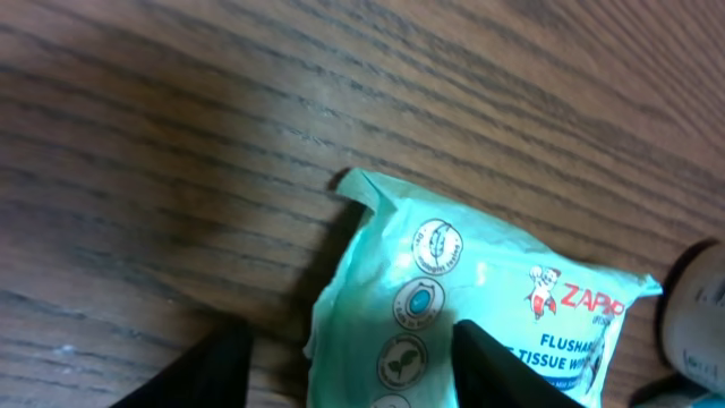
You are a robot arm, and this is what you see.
Operator: Which sits in front relative to the camera, the spot at pixel [517, 58] or the spot at pixel [258, 239]?
Robot: The spot at pixel [258, 239].
Operator: How far does the spot at pixel [80, 79] lie from the point of view of this shot? No need to be exact.
Robot: Approx. 8 centimetres.
Operator: Measure how far the spot at pixel [258, 239] and the spot at pixel [517, 58] are from each other. No need to be exact.
Robot: Approx. 10 centimetres.
Operator: Of the spot at pixel [337, 184] and the spot at pixel [660, 64], which has the smaller depth?
Robot: The spot at pixel [337, 184].
